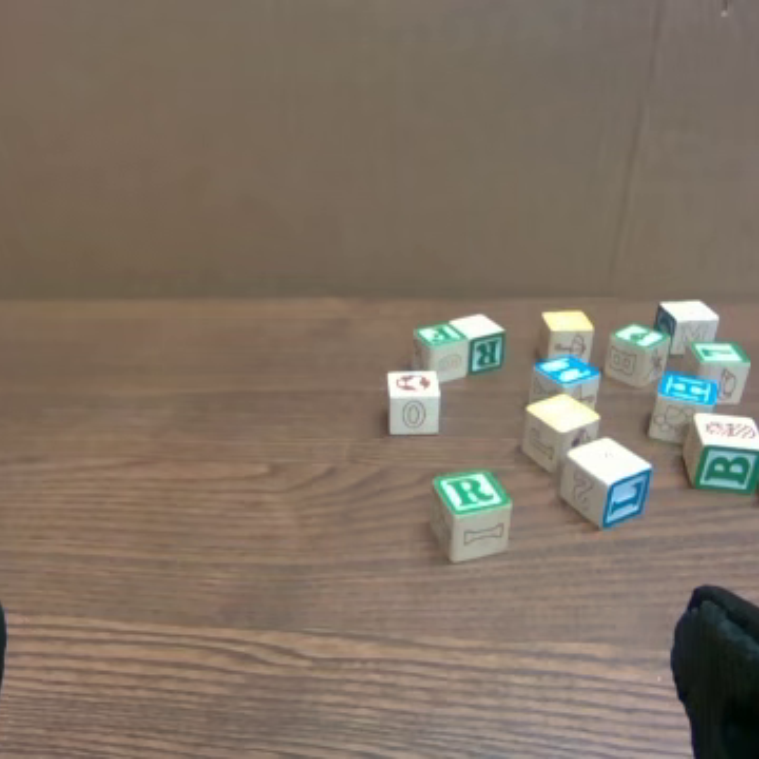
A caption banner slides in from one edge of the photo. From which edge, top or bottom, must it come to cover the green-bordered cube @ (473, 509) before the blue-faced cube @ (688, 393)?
bottom
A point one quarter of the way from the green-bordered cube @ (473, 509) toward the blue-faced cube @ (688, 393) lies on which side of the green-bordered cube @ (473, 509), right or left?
right
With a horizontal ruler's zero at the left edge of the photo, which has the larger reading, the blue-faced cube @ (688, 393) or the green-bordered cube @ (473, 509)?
the blue-faced cube
